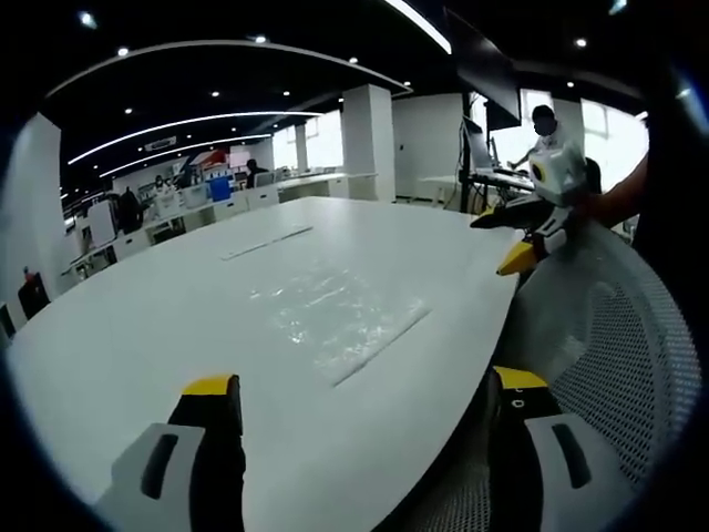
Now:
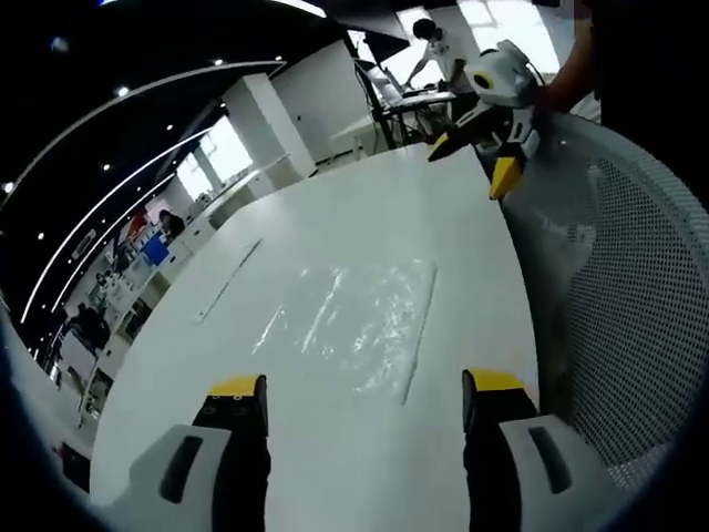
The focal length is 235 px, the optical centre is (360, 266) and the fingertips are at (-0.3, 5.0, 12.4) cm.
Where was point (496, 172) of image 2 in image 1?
[511, 252]
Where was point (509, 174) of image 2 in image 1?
[521, 257]
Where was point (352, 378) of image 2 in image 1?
[309, 353]
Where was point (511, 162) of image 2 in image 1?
[527, 248]
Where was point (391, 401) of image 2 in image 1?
[325, 382]
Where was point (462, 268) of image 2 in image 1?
[447, 321]
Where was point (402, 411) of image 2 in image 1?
[330, 391]
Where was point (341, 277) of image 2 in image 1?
[351, 285]
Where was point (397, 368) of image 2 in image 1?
[346, 362]
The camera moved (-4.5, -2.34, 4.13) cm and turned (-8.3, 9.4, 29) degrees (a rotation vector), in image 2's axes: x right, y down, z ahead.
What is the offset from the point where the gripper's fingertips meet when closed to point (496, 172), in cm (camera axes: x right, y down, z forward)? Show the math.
Same point in image 1: (511, 252)
Lens distortion: too large to triangulate
Depth ≈ 20.2 cm
Right of the camera ≈ 14.4 cm
Down from the camera ≈ -9.9 cm
Offset = (right, down, depth) − fingertips = (14.4, -9.9, 20.2) − (-0.3, 5.0, 12.4) = (14.7, -14.9, 7.8) cm
If I closed now, would that point be between the fingertips? no
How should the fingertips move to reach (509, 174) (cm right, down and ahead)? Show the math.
Same point in image 1: (521, 257)
Lens distortion: too large to triangulate
Depth ≈ 19.4 cm
Right of the camera ≈ 15.4 cm
Down from the camera ≈ -9.6 cm
Offset = (right, down, depth) − fingertips = (15.4, -9.6, 19.4) − (-0.3, 5.0, 12.4) = (15.7, -14.6, 7.0) cm
If I closed now, would that point be between the fingertips? no
